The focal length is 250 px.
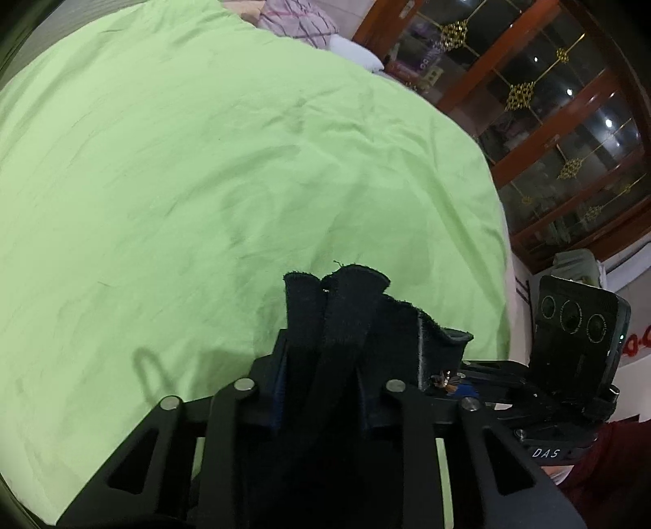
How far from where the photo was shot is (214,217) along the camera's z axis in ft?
0.448

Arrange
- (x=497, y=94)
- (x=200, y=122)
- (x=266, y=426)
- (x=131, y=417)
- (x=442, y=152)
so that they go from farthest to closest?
(x=497, y=94), (x=442, y=152), (x=200, y=122), (x=131, y=417), (x=266, y=426)

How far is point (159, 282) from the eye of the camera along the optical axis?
117 millimetres

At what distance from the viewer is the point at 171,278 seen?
12.0 cm

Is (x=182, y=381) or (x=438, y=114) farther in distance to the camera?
(x=438, y=114)

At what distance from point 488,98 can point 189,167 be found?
1.881 m

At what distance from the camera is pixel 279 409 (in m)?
0.071

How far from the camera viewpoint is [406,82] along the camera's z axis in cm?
132.8

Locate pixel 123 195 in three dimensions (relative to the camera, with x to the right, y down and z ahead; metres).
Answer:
(-0.125, -0.049, 0.120)

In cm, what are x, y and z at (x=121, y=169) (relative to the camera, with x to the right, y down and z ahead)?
(-13.3, -6.9, 12.0)

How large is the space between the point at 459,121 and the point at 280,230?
6.135ft

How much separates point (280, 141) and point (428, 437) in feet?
0.625

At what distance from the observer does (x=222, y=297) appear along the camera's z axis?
127 mm

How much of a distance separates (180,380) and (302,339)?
0.242ft

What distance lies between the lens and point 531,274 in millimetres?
1607

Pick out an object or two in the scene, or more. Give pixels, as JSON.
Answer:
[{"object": "wooden glass cabinet", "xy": [569, 122]}, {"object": "green bed", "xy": [204, 162]}, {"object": "patterned pillow", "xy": [297, 20]}, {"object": "black pants", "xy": [345, 309]}]

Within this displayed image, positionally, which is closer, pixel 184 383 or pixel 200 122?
pixel 184 383

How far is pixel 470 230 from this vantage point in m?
0.206
